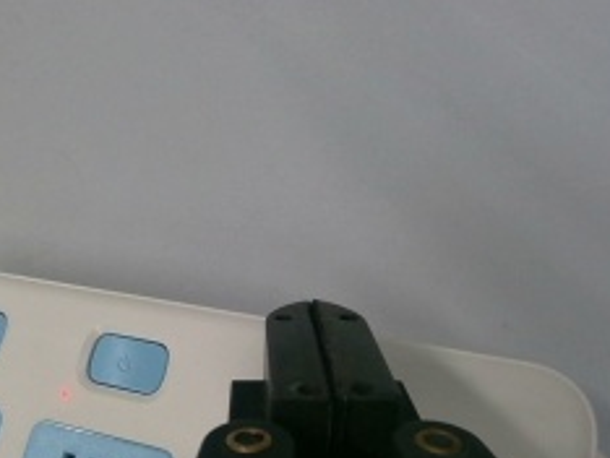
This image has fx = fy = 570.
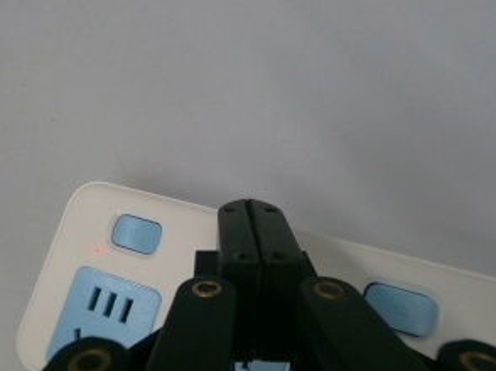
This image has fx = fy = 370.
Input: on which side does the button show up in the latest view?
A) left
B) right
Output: A
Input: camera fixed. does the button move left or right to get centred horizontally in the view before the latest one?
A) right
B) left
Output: A
